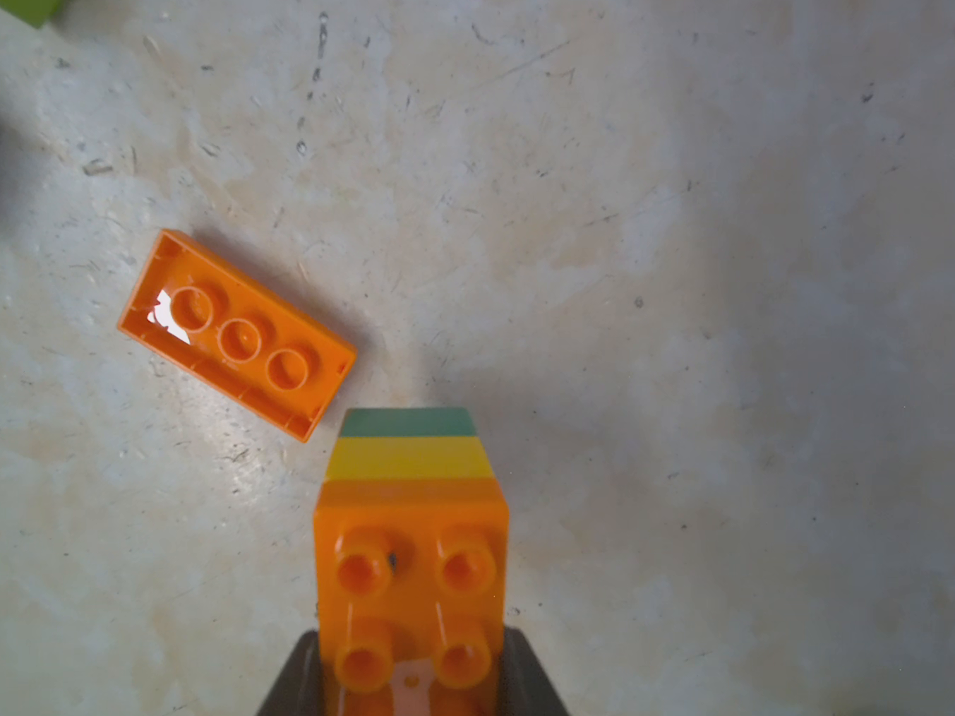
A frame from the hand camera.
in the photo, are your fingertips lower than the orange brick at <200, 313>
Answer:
yes
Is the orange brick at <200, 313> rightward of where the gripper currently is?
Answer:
no
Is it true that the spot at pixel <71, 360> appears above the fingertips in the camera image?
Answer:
yes
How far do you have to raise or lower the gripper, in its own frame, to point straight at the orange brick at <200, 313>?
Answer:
up by 38 mm
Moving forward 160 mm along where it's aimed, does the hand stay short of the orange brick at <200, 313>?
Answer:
no
